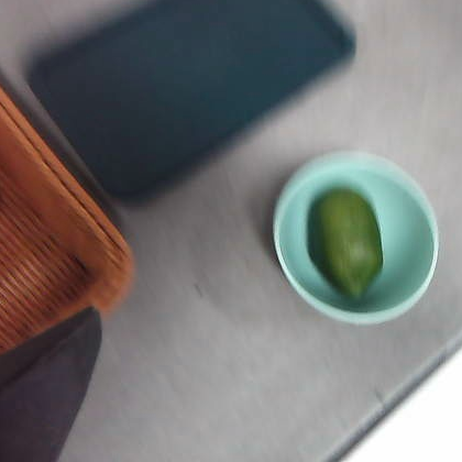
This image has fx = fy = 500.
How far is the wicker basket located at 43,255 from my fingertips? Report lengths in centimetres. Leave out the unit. 32.2
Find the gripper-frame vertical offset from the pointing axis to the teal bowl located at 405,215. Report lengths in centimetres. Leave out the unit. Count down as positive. 7.9
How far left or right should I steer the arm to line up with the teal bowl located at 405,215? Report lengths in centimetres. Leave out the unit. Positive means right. 9.2
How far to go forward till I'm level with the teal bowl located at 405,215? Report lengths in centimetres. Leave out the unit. 25.9
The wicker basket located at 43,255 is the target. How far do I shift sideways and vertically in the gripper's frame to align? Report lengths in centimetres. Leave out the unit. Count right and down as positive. (-18.8, 10.4)
